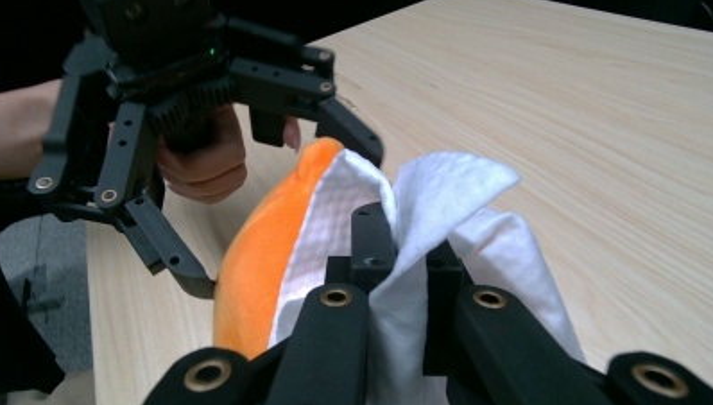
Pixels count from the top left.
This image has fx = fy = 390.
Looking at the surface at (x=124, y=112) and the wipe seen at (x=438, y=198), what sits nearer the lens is the wipe seen at (x=438, y=198).
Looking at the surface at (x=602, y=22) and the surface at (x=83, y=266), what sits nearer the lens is the surface at (x=602, y=22).
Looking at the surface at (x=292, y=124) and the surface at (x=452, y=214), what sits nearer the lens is the surface at (x=452, y=214).
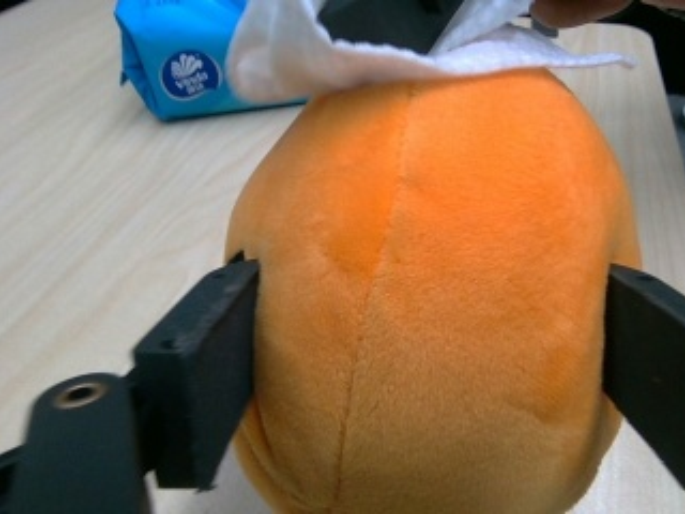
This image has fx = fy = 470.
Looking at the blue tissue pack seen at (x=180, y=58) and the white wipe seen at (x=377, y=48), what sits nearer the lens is the white wipe.
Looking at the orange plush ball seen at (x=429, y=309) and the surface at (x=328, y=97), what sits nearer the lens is the orange plush ball seen at (x=429, y=309).
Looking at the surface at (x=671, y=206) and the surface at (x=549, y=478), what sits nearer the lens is the surface at (x=549, y=478).
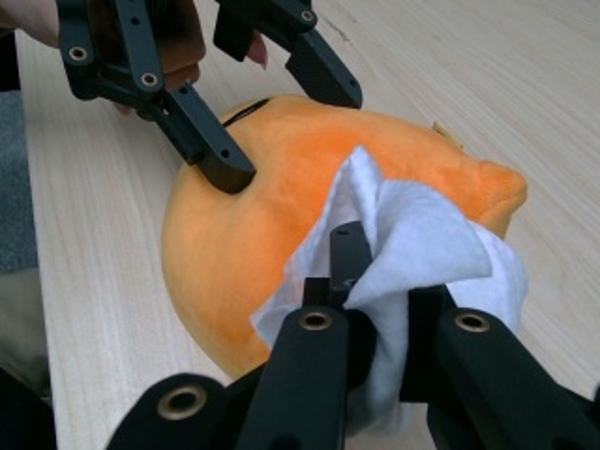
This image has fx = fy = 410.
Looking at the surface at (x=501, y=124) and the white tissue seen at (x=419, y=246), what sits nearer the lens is the white tissue seen at (x=419, y=246).
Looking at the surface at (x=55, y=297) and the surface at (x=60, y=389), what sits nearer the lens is the surface at (x=60, y=389).
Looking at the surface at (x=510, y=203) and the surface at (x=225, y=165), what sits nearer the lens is the surface at (x=510, y=203).
